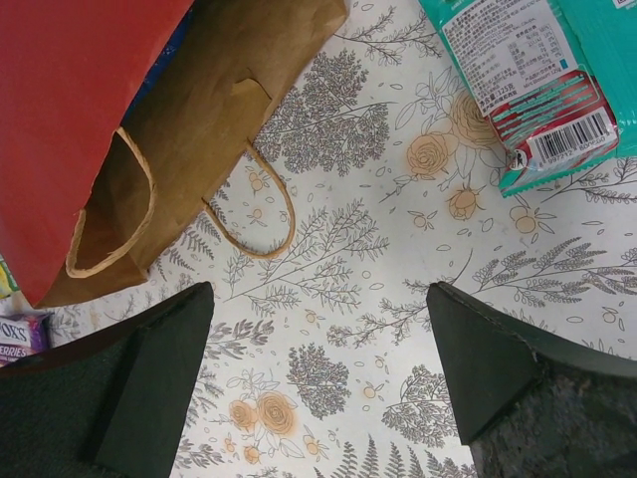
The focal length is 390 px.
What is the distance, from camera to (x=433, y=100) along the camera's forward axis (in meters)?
0.249

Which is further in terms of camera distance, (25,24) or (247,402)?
(247,402)

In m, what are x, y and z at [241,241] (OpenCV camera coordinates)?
(-0.070, -0.002, 0.340)

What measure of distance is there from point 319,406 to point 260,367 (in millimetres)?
64

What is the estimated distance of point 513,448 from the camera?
0.276 ft

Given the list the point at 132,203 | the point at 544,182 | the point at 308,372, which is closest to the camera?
the point at 544,182

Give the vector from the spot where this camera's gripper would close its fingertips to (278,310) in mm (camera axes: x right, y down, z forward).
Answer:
(-36, 37, 179)

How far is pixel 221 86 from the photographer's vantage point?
1.079 feet

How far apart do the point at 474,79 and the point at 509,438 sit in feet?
0.630

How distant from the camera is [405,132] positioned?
26.0 centimetres

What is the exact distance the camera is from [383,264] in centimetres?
27.8

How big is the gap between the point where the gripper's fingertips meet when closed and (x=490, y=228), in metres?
0.142

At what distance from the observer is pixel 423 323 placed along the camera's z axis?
10.57 inches

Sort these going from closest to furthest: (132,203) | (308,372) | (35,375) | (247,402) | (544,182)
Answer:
1. (35,375)
2. (544,182)
3. (308,372)
4. (247,402)
5. (132,203)

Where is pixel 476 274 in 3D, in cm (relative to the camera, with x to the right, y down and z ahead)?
(9.9, 2.0, 24.8)

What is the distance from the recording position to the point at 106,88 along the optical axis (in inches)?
8.47

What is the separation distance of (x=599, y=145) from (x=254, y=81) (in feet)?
0.781

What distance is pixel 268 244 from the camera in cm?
32.6

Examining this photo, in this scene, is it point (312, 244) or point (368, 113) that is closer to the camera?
point (368, 113)

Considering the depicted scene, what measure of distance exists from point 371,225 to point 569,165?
12.5cm

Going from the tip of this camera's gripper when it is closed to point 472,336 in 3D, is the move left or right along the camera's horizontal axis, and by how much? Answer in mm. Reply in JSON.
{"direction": "right", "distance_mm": 42}

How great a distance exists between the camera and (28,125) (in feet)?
0.835

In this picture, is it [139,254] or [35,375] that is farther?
[139,254]

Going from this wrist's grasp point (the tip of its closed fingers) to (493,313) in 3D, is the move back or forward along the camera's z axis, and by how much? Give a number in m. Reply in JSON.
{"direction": "back", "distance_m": 0.042}

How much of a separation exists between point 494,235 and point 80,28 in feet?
0.890

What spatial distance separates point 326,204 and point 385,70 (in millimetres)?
102

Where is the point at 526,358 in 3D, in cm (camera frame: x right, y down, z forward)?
(4.2, 2.4, 7.9)
